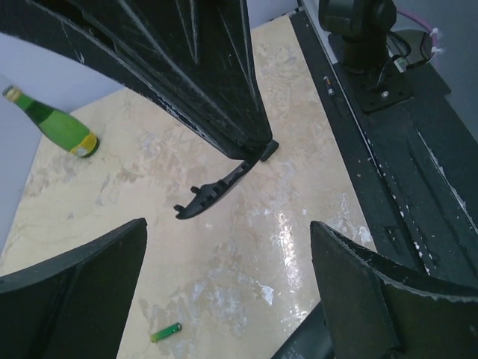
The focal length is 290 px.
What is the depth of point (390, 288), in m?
0.07
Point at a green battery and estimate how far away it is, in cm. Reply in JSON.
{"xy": [169, 330], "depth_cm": 37.9}
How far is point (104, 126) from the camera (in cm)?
68.2
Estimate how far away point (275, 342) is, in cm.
33.4
